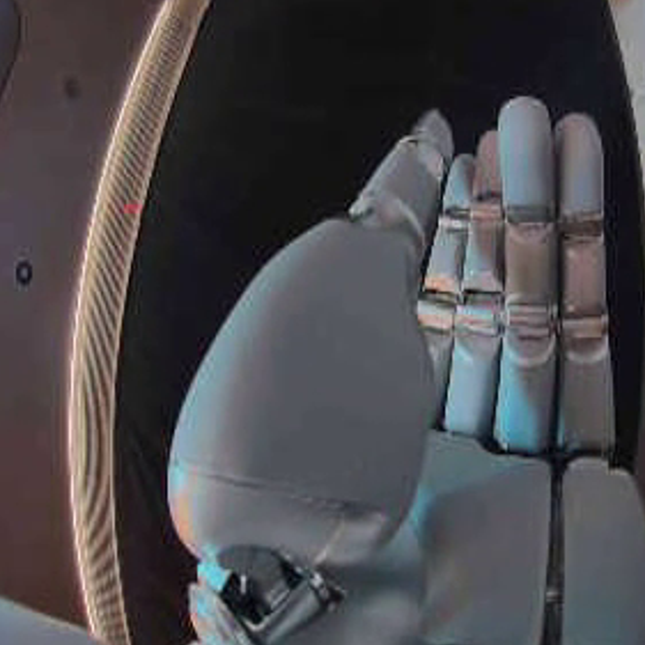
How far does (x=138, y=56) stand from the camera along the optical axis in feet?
3.444

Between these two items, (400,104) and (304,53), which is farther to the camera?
(304,53)

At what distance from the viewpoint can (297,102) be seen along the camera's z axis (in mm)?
776

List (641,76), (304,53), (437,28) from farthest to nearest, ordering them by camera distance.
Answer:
1. (304,53)
2. (437,28)
3. (641,76)

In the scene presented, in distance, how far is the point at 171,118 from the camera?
44.63 inches

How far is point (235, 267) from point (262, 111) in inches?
15.23

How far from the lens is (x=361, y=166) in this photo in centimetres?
65.2

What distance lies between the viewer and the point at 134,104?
1.056 metres

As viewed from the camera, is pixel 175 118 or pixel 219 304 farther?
pixel 175 118

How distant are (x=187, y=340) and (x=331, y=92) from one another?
682 mm

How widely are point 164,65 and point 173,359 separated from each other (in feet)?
3.418

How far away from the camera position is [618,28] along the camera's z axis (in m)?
0.161

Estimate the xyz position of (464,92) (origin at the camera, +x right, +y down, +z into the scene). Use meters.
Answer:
(0.301, -0.396, 0.543)

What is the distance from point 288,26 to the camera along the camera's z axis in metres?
0.850

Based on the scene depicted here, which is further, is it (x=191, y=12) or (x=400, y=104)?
(x=191, y=12)

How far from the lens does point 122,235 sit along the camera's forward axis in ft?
3.437

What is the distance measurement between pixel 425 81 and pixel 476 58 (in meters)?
0.130

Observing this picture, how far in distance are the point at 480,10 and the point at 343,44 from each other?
0.390 metres

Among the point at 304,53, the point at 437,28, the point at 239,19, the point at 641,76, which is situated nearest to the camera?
the point at 641,76

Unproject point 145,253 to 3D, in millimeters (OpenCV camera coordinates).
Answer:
(-656, -173, 1054)

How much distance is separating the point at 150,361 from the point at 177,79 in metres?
0.980

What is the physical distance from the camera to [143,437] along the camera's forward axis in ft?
3.112

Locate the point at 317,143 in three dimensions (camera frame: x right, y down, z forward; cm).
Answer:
(-2.0, -35.3, 72.2)
